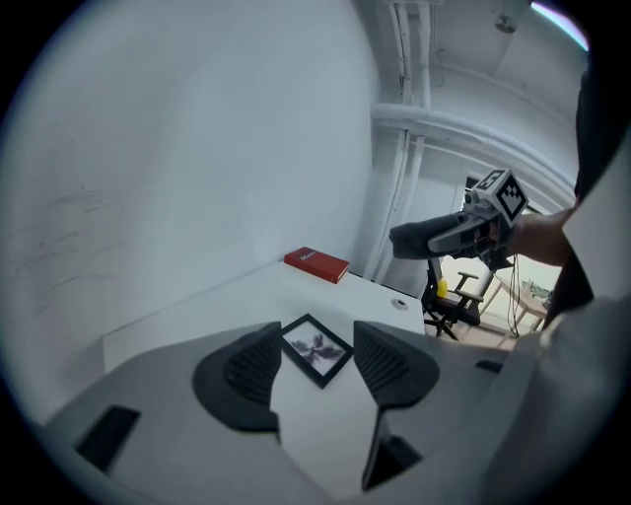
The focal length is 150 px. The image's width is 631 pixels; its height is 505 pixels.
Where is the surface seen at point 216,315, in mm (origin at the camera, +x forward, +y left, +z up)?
(314, 253, -159)

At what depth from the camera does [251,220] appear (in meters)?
0.462

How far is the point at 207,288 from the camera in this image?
38.1cm

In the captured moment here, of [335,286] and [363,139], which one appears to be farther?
[363,139]

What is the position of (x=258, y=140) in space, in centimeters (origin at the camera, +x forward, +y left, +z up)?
(37.3, 17.8, 33.9)

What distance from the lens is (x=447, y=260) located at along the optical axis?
5.375 feet

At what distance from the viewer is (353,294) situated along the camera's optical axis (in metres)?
0.514

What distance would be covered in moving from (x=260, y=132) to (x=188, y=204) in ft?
0.976

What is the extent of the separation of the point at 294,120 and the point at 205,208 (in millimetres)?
452

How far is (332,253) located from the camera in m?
1.258

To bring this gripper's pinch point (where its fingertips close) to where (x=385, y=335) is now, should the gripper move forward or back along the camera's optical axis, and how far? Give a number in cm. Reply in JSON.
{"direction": "back", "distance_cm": 4.0}

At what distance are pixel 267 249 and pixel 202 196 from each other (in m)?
0.307

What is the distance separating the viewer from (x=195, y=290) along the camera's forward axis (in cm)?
34.7

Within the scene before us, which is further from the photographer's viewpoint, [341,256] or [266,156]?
[341,256]

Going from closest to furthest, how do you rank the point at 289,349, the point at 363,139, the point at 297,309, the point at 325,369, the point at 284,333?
the point at 325,369 → the point at 289,349 → the point at 284,333 → the point at 297,309 → the point at 363,139

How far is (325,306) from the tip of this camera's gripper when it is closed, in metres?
0.344

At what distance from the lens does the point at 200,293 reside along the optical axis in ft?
1.184

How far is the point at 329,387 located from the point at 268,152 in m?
0.636

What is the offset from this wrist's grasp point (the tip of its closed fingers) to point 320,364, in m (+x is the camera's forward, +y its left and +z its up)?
(0.145, 0.001, -0.172)

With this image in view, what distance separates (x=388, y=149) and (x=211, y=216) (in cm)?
197.7

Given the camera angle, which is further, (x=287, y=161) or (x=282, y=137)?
(x=287, y=161)

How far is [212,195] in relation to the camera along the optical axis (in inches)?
12.72

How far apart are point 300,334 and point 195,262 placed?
330 mm

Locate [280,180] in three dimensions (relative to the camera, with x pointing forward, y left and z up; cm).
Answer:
(50.9, 13.7, 26.6)

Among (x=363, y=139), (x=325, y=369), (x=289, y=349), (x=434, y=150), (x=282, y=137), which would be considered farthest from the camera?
(x=434, y=150)

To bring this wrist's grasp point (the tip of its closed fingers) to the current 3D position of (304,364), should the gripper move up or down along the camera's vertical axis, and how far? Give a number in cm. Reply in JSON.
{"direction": "down", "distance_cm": 16.4}

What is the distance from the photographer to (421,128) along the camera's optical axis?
102.1cm
